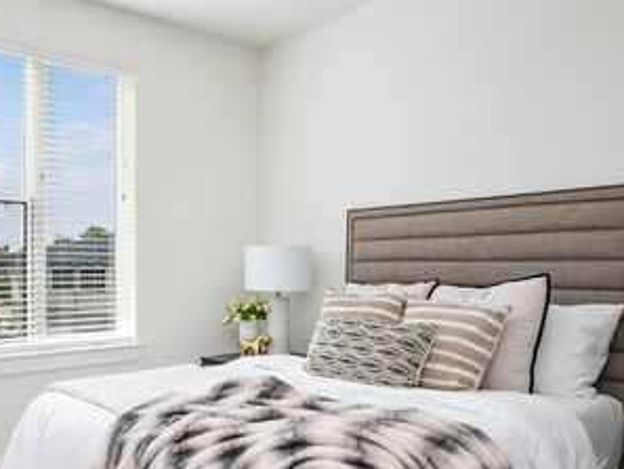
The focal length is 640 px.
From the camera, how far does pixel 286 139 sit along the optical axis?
4741 mm

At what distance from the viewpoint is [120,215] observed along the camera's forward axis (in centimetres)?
411

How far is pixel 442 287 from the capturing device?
341 centimetres

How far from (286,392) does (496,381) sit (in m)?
1.05

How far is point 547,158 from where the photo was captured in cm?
340

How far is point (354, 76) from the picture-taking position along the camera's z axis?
4282mm

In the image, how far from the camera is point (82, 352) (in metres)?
3.78

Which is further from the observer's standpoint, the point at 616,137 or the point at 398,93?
the point at 398,93

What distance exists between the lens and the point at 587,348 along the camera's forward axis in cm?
292

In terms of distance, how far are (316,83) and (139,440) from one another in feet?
10.5

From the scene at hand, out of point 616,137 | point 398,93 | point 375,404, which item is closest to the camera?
point 375,404

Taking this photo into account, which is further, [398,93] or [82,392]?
[398,93]

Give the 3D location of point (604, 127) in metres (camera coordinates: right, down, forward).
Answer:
(1.31, -0.48, 3.22)

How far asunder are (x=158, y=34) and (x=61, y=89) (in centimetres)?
82

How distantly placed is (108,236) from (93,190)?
0.32 metres

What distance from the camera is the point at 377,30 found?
13.6 ft

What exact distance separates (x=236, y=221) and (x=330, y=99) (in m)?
1.10

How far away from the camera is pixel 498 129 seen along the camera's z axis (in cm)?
357

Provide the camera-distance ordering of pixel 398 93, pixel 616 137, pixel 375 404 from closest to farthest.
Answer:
pixel 375 404 → pixel 616 137 → pixel 398 93

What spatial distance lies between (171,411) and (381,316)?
4.55ft

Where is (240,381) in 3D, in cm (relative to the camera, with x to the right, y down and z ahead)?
(-27, 54, 228)

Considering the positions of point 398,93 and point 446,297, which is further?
point 398,93

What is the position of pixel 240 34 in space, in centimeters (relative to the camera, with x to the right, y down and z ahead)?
(-54, -143, 463)
